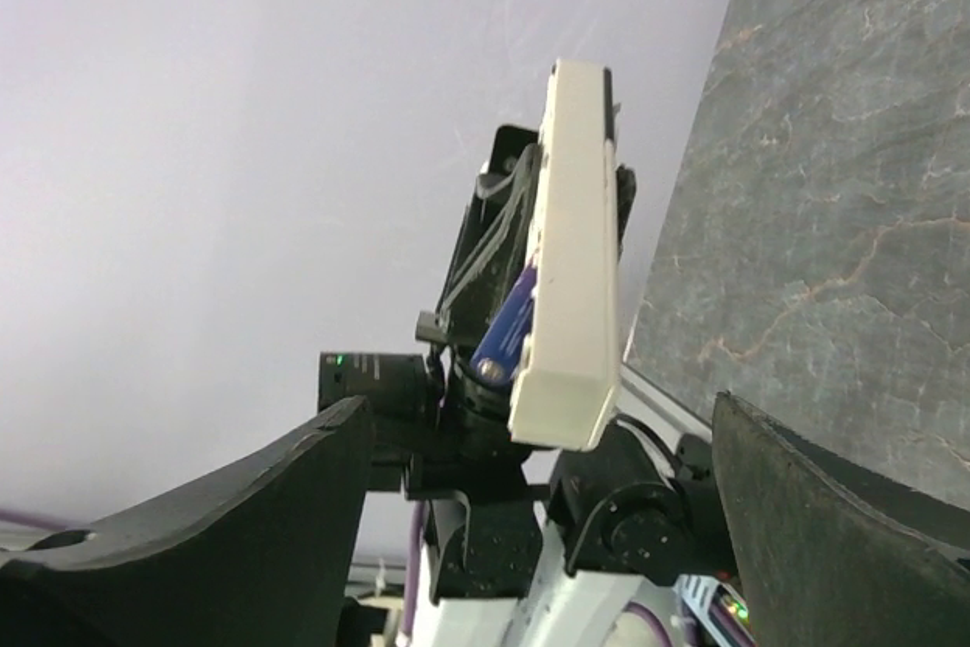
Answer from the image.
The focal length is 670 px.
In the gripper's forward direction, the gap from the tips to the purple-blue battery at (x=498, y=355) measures 18 millimetres.
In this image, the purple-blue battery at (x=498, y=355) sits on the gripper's left.
